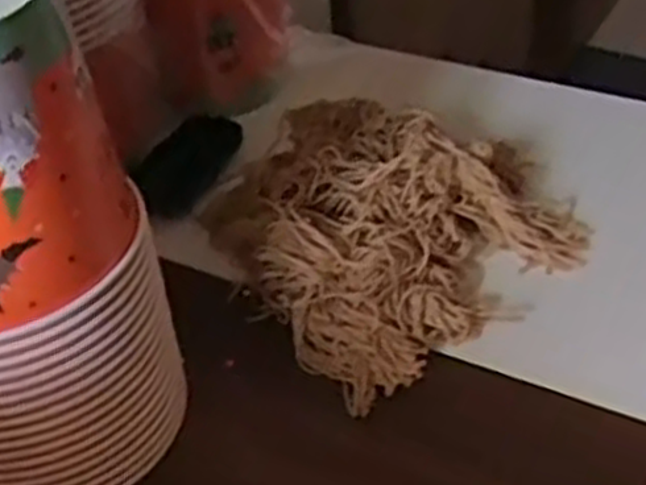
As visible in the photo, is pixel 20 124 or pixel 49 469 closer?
pixel 20 124

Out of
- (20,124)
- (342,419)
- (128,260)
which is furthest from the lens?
(342,419)

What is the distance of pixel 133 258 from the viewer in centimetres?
48.7

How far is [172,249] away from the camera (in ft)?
2.289

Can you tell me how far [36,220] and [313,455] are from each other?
21.2 cm

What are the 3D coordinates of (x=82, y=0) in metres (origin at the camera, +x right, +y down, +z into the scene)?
(-0.156, -0.157, 0.631)

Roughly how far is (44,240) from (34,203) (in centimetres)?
1.8

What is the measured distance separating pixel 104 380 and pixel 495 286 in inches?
11.30

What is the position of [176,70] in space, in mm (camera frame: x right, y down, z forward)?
(-117, -136, 766)

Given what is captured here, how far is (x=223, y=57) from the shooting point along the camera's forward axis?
2.602 ft

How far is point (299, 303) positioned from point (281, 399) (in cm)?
7.2

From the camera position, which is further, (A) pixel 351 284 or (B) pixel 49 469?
(A) pixel 351 284

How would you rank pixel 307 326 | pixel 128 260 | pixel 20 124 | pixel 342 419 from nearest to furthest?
pixel 20 124, pixel 128 260, pixel 342 419, pixel 307 326

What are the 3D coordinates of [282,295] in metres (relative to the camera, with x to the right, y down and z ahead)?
(-0.026, 0.035, 0.613)

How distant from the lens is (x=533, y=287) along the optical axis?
0.658 metres

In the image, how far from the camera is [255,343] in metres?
0.604

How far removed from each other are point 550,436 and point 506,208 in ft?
0.610

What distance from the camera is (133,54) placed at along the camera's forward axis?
0.696 metres

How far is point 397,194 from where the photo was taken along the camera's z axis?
2.106 feet

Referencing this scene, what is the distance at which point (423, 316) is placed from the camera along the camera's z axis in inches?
23.58

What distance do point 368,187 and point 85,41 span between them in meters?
0.211

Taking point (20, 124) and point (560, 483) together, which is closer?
point (20, 124)

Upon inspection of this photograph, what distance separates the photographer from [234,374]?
57.8 centimetres
